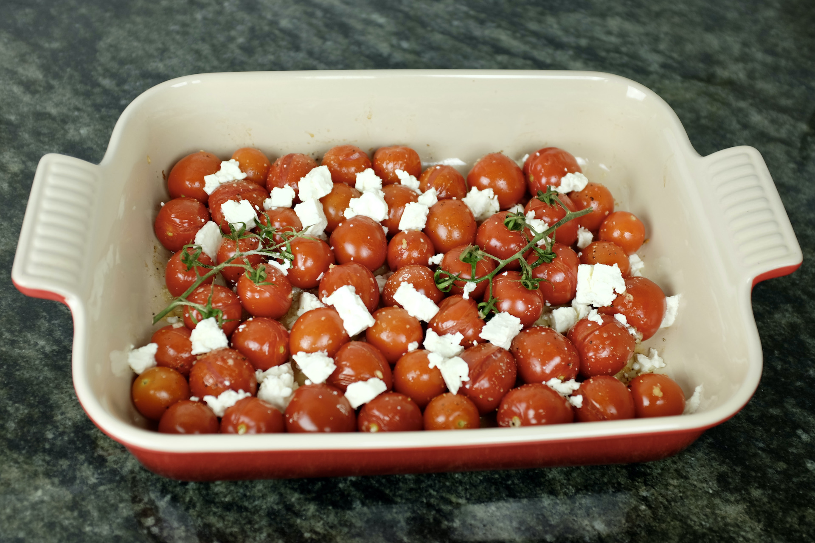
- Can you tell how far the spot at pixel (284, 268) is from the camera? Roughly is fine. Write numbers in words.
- Forty-three centimetres
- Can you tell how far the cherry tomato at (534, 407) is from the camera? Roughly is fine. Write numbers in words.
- Thirty-eight centimetres
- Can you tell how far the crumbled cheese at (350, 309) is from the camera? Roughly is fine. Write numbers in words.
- Forty-one centimetres
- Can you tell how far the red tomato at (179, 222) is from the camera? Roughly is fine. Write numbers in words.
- Forty-four centimetres
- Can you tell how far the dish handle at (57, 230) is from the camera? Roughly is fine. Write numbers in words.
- Thirty-seven centimetres
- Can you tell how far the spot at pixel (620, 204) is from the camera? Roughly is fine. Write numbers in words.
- Forty-nine centimetres
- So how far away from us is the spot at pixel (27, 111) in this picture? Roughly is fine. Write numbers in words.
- Fifty-two centimetres
